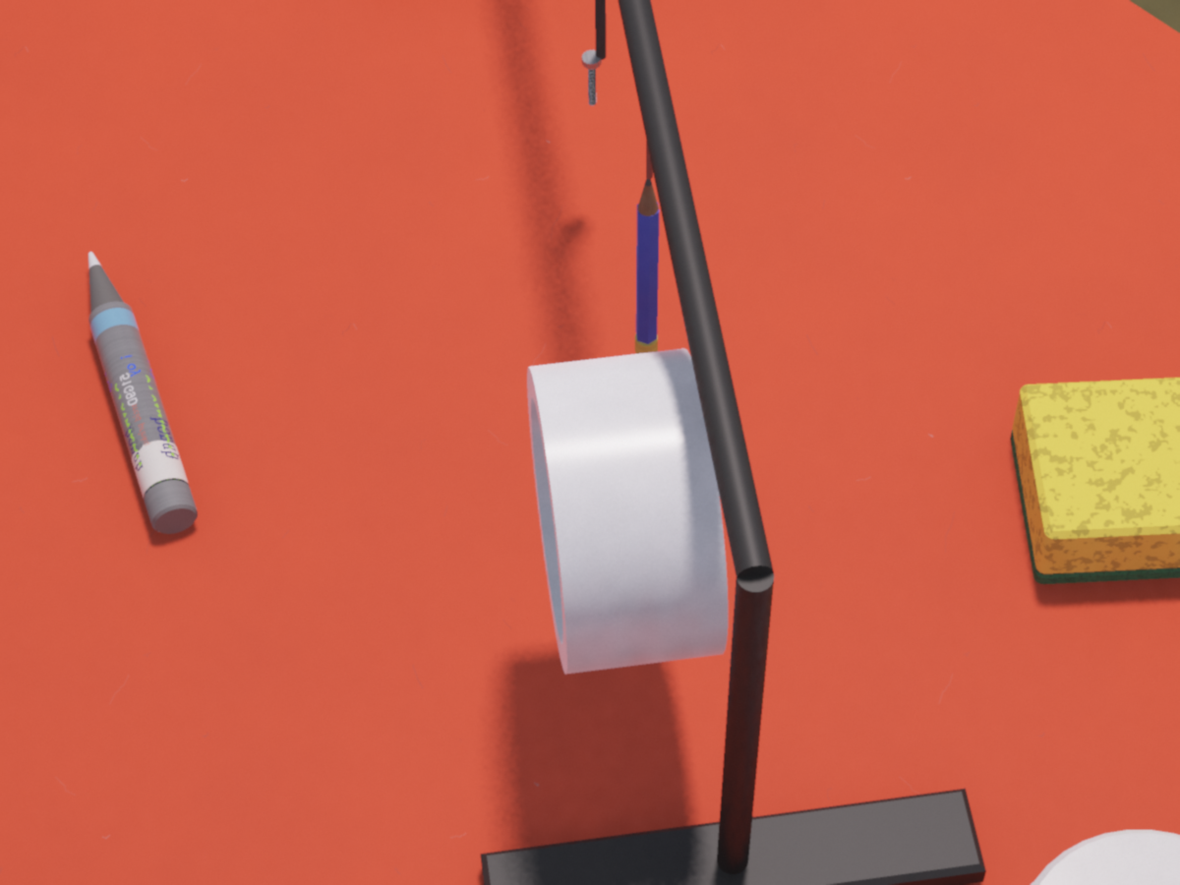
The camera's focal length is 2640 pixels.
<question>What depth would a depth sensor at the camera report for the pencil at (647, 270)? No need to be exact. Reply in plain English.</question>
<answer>It's about 0.88 m away.</answer>
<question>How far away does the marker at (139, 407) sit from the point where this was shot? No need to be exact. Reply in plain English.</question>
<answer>0.95 m.</answer>
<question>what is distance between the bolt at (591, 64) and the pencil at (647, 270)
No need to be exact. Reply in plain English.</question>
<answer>Around 0.11 m, point to point.</answer>
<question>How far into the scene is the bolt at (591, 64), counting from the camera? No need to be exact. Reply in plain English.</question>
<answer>Somewhere near 0.95 m.</answer>
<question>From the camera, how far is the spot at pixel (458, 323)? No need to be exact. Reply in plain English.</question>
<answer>Around 0.99 m.</answer>
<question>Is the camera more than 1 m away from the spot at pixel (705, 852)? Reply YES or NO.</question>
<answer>NO</answer>
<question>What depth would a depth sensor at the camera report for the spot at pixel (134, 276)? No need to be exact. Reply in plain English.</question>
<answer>That's 1.00 m.</answer>
